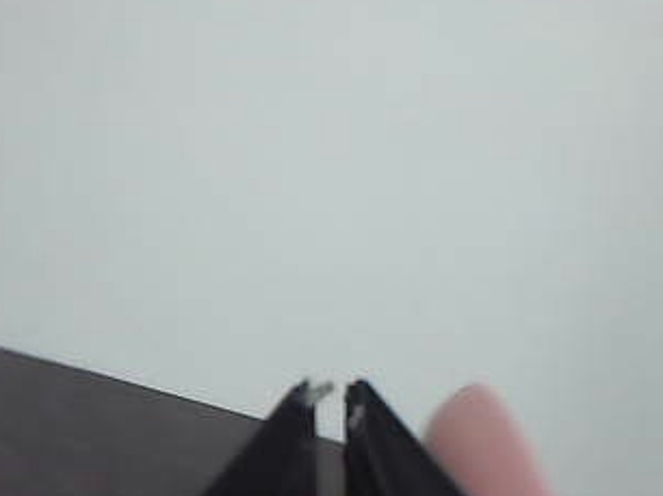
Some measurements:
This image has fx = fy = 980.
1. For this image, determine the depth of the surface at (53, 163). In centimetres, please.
Approximately 72.7 centimetres
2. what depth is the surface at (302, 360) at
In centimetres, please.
Approximately 78.1 centimetres
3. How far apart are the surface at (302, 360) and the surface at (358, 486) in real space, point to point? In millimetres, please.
Approximately 684 millimetres
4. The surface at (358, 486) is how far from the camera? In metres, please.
Approximately 0.101 metres
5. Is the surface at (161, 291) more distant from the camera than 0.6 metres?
Yes
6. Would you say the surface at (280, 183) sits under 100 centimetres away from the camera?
Yes
